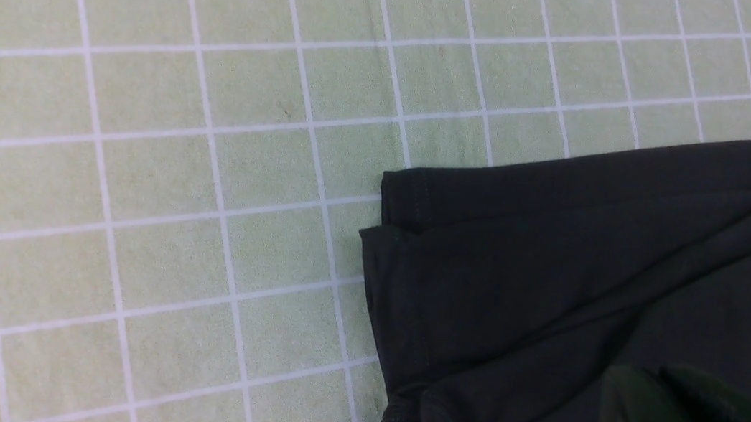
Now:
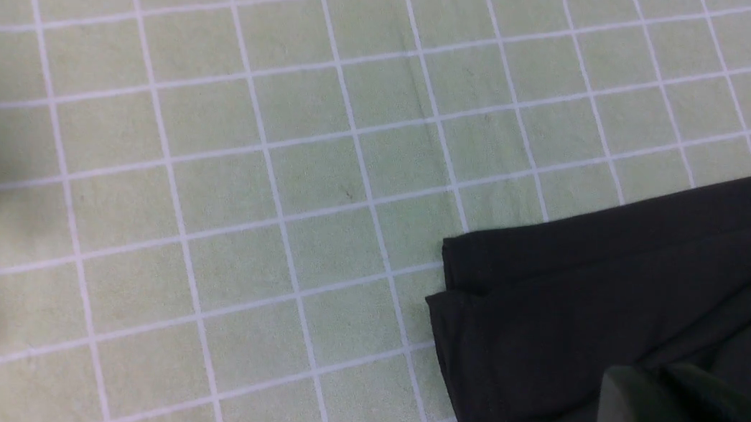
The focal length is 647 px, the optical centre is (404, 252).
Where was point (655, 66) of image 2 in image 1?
[615, 20]
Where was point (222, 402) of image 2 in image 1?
[128, 320]
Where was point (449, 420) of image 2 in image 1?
[371, 359]
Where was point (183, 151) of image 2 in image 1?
[105, 41]
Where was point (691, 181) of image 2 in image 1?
[635, 141]
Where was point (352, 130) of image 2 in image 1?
[296, 43]
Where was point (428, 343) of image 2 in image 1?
[357, 278]
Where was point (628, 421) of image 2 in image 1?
on the gripper
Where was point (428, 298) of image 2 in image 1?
[362, 232]
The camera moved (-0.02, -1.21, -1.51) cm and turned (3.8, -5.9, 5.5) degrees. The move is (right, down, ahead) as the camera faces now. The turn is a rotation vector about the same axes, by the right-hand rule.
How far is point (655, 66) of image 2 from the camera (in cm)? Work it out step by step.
Same point in image 1: (615, 20)
Lens distortion: small
With the camera's turn undone = (615, 20) rotated by (-3.8, 5.9, -5.5) degrees = (664, 37)
Shift in y = 37 - 66 = -29 px
Pixels from centre = 37 - 252 = -215 px
Depth = (focal length * move down - pixels from centre * move ahead) / shift = (647 * (-1.21) - (-215) * (-1.51)) / (-29) = (-782.87 - 324.65) / (-29) = -1107.52 / (-29) = 38.2 cm
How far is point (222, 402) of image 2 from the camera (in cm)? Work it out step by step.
Same point in image 1: (128, 320)
Lens distortion: small
With the camera's turn undone = (128, 320) rotated by (-3.8, 5.9, -5.5) degrees = (211, 383)
Shift in y = 383 - 402 = -19 px
Pixels from centre = 383 - 252 = 131 px
Depth = (focal length * move down - pixels from centre * move ahead) / shift = (647 * (-1.21) - 131 * (-1.51)) / (-19) = (-782.87 - (-197.81)) / (-19) = -585.06 / (-19) = 30.8 cm
